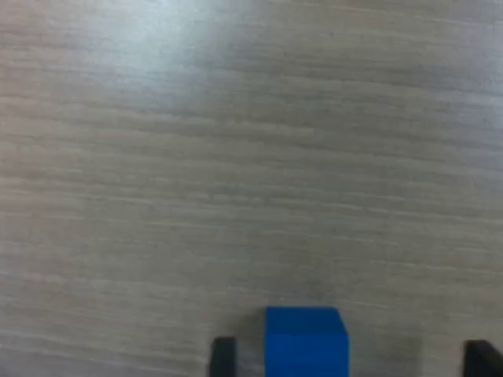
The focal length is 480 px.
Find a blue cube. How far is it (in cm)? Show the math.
Position in the image: (306, 338)
Endpoints: (265, 342), (348, 342)
Size in the image = 348 − 265 = 83 px
True size ≈ 2.5 cm
Depth = focal length × true size / size in the image = 480 × 2.5 / 83 = 14.5 cm
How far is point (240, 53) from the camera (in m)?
0.164
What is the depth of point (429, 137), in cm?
16.5
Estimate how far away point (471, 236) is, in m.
0.168
